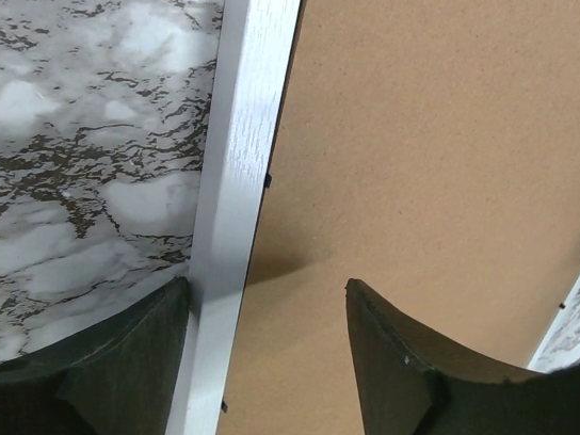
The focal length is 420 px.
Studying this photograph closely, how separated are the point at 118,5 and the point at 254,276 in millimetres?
94

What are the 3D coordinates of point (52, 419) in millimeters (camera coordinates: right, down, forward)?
(-36, 30, 60)

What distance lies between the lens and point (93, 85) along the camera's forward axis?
0.109m

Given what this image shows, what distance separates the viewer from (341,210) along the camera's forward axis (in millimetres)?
163

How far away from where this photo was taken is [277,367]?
0.184m

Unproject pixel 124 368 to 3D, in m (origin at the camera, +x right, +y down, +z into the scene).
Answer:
(-0.036, 0.032, 0.087)

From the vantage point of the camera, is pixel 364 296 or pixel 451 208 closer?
pixel 364 296

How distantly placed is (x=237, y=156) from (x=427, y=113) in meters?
0.083

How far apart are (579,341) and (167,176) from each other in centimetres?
54.0

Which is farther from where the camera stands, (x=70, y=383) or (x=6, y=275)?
(x=6, y=275)

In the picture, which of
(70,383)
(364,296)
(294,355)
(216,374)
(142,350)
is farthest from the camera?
(294,355)

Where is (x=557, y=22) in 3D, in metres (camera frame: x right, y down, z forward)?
(0.115, -0.084, 0.183)

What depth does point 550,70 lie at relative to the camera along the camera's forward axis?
19.4cm

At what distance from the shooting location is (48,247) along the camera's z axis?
0.394 ft

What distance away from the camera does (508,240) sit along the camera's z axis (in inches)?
9.56

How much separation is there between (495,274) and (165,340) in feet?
0.687

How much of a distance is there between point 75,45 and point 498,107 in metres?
0.166

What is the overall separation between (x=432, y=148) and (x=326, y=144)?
54 mm

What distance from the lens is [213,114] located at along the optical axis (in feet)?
0.413

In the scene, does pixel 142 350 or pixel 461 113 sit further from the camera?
pixel 461 113

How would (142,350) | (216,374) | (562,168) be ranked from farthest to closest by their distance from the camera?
(562,168), (216,374), (142,350)

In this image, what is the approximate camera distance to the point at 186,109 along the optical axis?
0.125 metres

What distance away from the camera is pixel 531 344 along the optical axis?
0.347 metres
